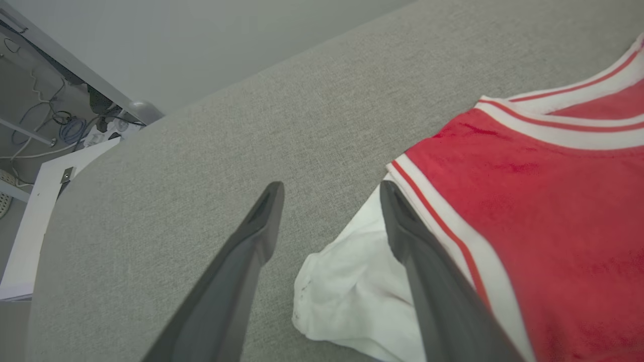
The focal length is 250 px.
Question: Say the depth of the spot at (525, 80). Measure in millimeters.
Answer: 185 millimeters

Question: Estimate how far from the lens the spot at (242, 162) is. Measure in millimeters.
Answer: 211 millimeters

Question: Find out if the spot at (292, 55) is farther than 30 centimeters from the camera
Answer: yes

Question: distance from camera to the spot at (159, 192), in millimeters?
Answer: 221 millimeters

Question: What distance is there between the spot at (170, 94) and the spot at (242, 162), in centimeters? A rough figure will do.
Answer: 40 centimeters

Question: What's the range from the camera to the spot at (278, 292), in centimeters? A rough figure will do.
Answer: 16 centimeters

